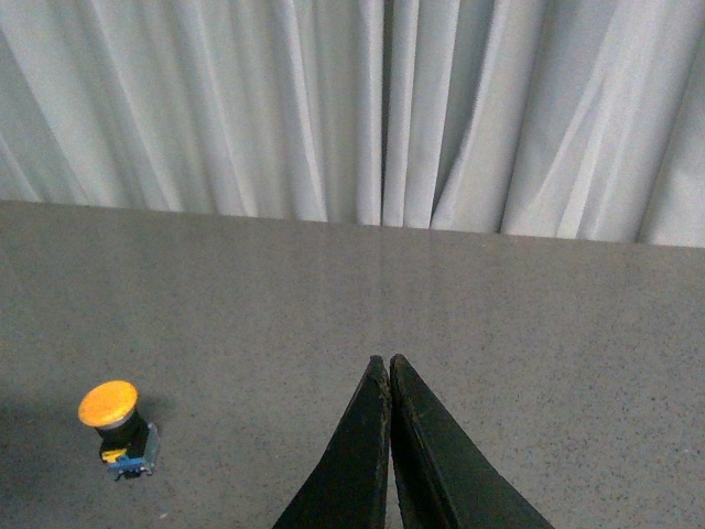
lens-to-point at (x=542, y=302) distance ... 504 millimeters
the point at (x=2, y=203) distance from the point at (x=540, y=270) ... 923 millimeters
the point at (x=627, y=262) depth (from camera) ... 569 millimeters
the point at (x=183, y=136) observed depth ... 685 millimeters
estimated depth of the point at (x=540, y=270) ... 560 millimeters
